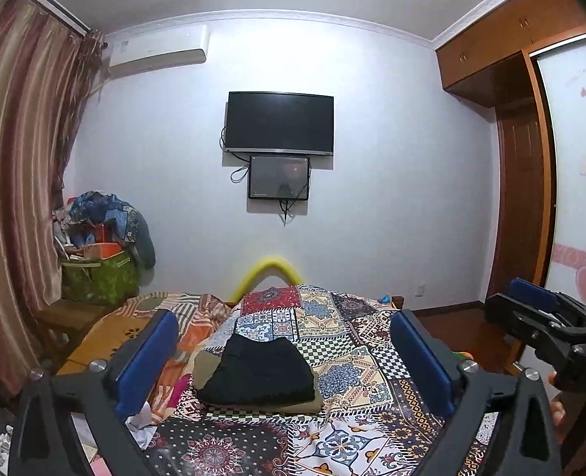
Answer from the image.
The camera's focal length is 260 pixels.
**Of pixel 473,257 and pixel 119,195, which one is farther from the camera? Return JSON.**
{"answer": "pixel 473,257"}

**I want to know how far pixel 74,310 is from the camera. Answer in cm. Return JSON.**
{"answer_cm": 87}

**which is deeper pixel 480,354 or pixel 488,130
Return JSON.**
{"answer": "pixel 488,130"}

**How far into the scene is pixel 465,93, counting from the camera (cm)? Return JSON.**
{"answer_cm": 164}

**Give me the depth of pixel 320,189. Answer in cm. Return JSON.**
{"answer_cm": 174}

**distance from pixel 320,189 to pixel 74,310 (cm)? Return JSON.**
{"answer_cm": 166}

